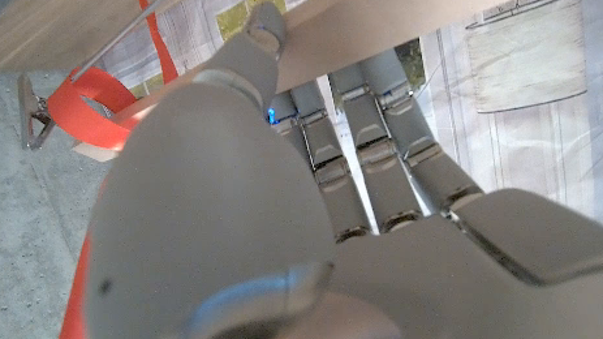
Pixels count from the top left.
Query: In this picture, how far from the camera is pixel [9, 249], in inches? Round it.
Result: 26in
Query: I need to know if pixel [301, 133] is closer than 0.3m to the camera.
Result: yes
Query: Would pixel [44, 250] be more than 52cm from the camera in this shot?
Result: yes
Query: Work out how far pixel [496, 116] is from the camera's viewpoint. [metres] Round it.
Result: 0.40m
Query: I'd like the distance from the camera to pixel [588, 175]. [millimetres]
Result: 368mm
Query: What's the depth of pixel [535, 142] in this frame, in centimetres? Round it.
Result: 38cm
